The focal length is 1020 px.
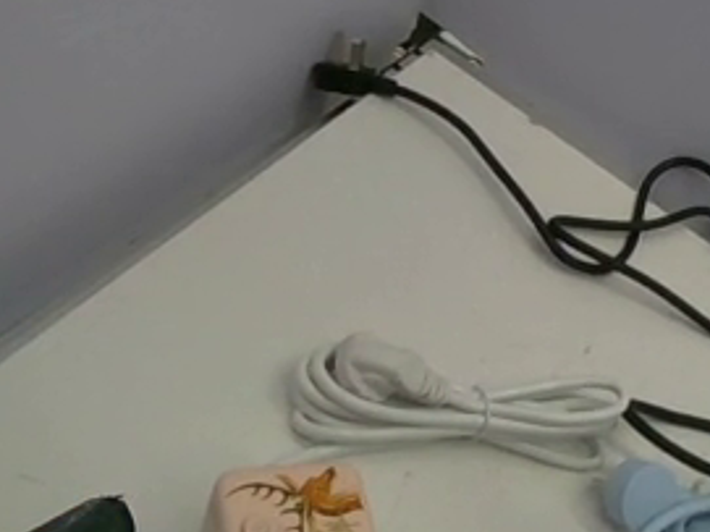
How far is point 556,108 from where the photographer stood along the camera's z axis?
757 millimetres

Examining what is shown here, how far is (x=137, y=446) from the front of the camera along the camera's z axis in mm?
475

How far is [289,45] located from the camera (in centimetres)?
64.4

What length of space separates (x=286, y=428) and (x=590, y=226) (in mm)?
266

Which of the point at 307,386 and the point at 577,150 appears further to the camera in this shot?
the point at 577,150

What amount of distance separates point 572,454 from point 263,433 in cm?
16.6

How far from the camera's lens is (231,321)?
0.536 metres

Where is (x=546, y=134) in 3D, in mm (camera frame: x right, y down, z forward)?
(135, -92, 717)

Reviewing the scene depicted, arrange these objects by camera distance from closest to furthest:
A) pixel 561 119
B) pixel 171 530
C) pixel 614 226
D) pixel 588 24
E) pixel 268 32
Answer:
pixel 171 530, pixel 268 32, pixel 614 226, pixel 588 24, pixel 561 119

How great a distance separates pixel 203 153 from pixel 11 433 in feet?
0.741

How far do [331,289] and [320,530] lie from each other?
0.713ft

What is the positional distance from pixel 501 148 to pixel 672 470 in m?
0.254

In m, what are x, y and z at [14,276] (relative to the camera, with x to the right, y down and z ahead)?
(-0.168, 0.006, 0.536)

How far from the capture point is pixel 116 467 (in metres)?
0.465

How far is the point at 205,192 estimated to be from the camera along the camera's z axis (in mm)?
661

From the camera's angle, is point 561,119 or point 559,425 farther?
point 561,119

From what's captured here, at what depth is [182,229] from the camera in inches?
22.52

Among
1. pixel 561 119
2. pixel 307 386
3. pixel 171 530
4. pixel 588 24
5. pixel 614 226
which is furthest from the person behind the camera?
pixel 561 119

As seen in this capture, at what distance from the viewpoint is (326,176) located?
0.626 metres

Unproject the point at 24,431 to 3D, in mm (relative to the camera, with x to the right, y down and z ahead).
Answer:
(-144, 74, 467)

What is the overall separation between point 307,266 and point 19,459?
18.8 cm

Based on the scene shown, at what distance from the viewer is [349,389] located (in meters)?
0.490

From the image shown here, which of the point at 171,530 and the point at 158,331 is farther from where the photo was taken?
the point at 158,331
